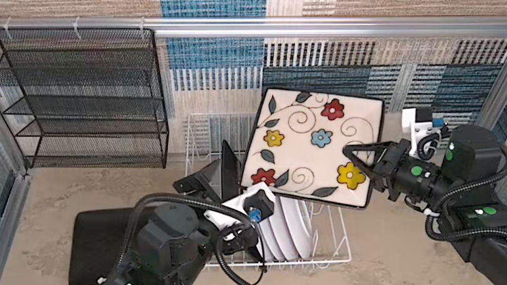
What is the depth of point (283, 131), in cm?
81.1
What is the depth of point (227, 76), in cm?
109.3
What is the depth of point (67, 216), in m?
1.111
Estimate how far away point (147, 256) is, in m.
0.541
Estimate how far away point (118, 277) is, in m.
0.571
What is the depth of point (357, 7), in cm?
95.6
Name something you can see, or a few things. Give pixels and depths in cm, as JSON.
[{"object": "black mesh shelf rack", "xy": [77, 97], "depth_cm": 111.7}]
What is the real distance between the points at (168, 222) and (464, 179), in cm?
39.7
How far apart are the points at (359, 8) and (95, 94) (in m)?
0.622
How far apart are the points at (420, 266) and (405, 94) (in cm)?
42.2
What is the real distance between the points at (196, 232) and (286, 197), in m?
0.252
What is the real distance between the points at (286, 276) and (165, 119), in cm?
46.9
